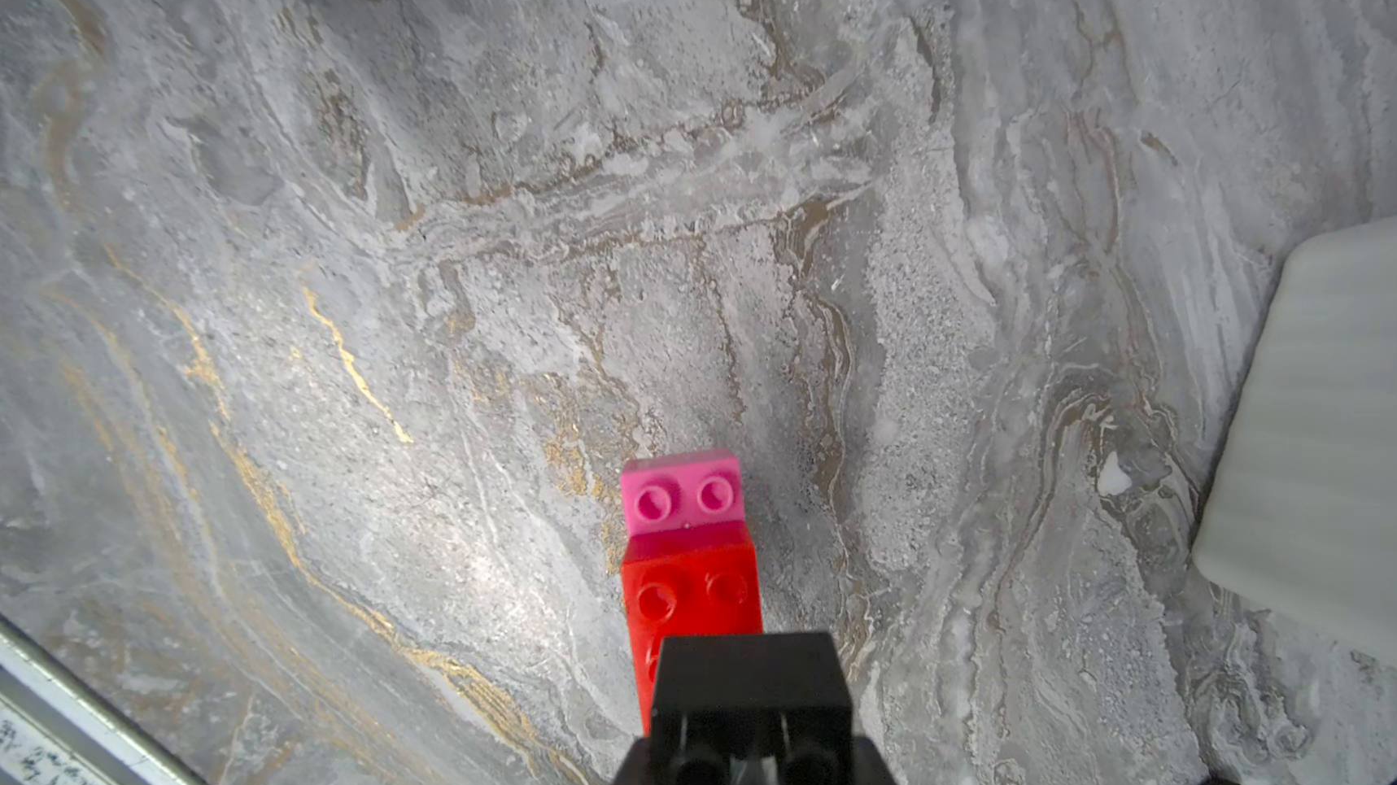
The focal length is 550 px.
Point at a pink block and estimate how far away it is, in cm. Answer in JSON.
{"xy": [686, 488], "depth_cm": 14.3}
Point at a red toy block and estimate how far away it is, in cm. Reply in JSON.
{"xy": [691, 569], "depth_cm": 13.3}
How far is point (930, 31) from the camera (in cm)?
23.5
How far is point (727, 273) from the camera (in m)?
0.234
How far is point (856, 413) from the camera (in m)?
0.256
